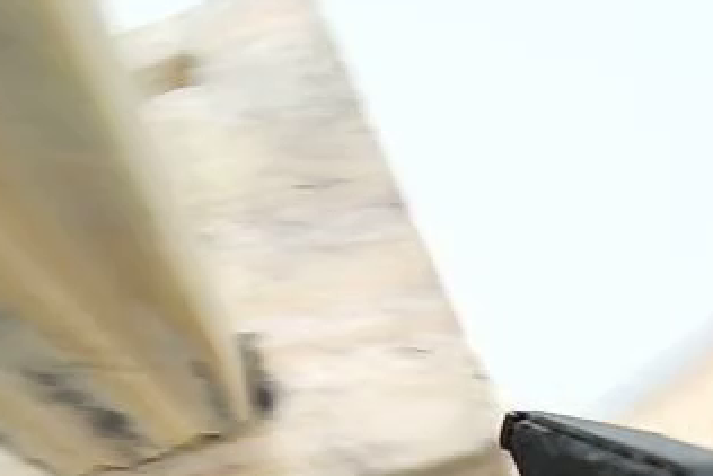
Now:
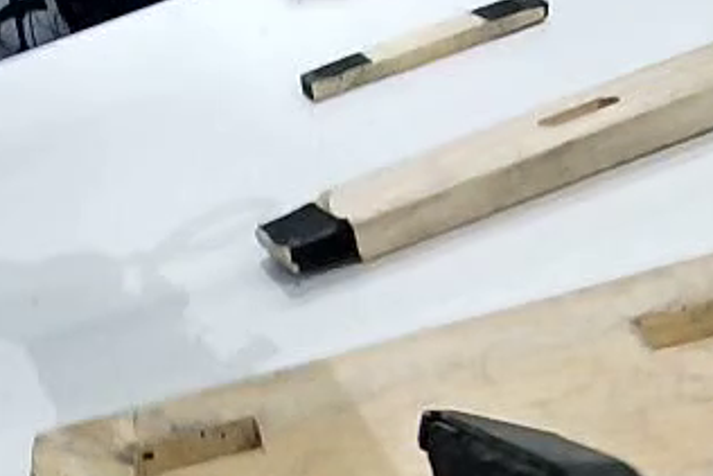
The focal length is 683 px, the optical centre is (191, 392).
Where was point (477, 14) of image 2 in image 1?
out of view
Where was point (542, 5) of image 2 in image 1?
out of view
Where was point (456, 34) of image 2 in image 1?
out of view
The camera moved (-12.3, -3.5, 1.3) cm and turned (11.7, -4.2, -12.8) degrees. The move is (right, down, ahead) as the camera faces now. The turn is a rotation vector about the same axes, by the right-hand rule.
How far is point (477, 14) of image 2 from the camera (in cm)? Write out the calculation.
Match in image 1: out of view, so can't triangulate
Estimated depth ≈ 38.9 cm
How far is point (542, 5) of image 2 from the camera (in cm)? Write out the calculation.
Match in image 1: out of view, so can't triangulate
Estimated depth ≈ 37.8 cm
